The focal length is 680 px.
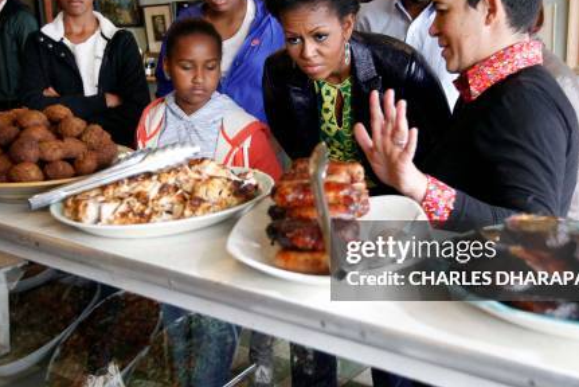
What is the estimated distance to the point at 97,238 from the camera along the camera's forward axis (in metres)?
1.33

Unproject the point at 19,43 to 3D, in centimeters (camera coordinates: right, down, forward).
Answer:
(-216, -120, 531)

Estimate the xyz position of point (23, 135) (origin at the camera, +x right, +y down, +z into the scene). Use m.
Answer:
(-0.63, -0.14, 1.59)

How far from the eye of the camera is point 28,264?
5.81 ft

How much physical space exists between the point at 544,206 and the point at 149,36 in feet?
16.6

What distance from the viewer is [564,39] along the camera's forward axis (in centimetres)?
430

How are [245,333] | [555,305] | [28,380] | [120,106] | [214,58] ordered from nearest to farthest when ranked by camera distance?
[555,305]
[245,333]
[28,380]
[214,58]
[120,106]

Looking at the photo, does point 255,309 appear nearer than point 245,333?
Yes

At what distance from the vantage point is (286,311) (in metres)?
1.04

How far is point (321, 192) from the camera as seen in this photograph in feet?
3.36

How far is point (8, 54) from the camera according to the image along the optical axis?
17.6 ft

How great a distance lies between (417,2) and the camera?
3074 mm

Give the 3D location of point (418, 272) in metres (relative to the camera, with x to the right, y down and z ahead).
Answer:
(0.20, 0.12, 1.07)

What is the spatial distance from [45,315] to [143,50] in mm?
4349

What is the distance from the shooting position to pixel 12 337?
6.79 feet

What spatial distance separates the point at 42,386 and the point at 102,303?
39cm

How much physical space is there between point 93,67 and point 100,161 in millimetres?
1747

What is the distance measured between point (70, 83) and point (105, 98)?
29cm

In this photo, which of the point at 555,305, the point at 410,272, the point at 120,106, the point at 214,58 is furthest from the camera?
the point at 120,106

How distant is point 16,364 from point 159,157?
1000 mm

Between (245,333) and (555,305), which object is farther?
(245,333)

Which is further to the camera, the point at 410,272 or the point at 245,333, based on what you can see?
the point at 245,333

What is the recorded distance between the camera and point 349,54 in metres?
2.17
